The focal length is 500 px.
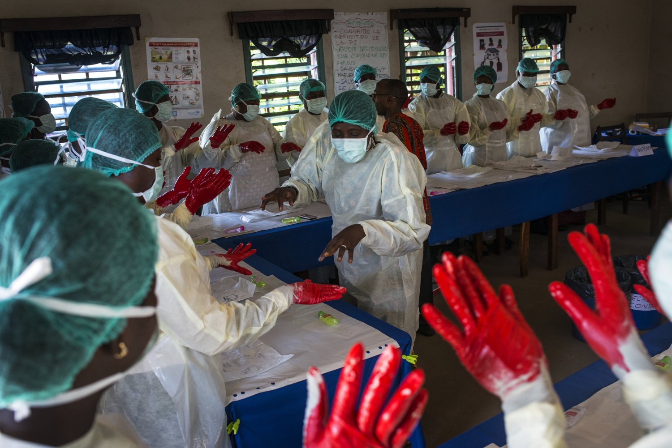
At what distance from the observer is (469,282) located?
30.6 inches

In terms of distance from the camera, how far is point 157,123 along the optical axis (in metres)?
4.26

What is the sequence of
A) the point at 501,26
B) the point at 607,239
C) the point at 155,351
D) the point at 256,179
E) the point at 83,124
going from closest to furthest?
1. the point at 607,239
2. the point at 155,351
3. the point at 83,124
4. the point at 256,179
5. the point at 501,26

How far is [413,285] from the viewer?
2.48 metres

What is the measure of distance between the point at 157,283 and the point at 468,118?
4601 mm

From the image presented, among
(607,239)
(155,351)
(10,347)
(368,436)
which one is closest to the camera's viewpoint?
(10,347)

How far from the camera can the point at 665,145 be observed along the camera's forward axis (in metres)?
6.00

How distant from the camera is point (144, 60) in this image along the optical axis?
5.10 meters

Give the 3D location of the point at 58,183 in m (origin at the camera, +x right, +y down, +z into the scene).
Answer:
(-0.34, -0.05, 0.61)

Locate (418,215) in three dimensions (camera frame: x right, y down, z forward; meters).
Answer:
(0.37, -0.04, 2.22)

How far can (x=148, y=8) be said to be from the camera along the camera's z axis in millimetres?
5027

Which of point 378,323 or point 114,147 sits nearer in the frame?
point 114,147

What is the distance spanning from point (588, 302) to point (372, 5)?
4446 mm

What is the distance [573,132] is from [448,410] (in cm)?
434

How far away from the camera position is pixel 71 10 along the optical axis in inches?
185

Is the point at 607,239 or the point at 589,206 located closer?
the point at 607,239

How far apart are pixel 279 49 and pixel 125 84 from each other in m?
1.69

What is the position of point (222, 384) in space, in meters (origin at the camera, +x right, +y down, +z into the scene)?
(-0.35, 0.49, 1.53)

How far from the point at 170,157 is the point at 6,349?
382 centimetres

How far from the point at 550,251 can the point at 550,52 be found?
4558 millimetres

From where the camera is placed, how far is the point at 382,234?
2088mm

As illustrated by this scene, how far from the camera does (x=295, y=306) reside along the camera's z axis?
2070 mm

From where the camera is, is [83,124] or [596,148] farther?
[596,148]
